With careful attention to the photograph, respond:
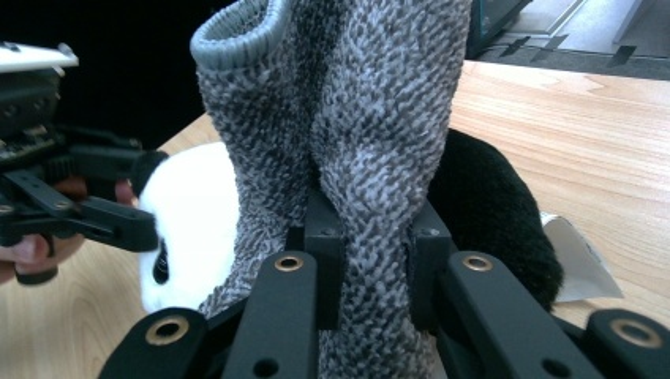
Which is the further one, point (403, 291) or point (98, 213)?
point (98, 213)

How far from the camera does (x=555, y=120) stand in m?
0.294

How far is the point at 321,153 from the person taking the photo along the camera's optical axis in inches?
3.55

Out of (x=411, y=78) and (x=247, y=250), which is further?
(x=247, y=250)

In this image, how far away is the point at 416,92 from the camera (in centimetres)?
7.7

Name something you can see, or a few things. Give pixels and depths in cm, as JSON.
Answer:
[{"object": "grey sock", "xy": [356, 119], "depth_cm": 8.0}]

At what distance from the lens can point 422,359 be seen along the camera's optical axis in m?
0.081

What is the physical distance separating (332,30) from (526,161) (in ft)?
0.805

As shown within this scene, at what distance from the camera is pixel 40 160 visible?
20.8cm

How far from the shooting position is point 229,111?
8.3 centimetres

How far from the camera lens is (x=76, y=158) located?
227 millimetres

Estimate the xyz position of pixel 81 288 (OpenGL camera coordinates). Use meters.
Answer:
(-0.263, -0.103, -0.355)

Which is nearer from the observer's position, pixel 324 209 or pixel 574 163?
pixel 324 209

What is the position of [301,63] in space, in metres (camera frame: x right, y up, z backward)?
(-0.009, 0.032, -0.088)

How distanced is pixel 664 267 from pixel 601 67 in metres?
1.394

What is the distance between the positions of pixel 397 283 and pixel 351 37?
0.057m

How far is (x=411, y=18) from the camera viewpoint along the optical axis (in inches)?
2.93

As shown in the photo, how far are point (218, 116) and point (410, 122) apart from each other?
0.151 ft
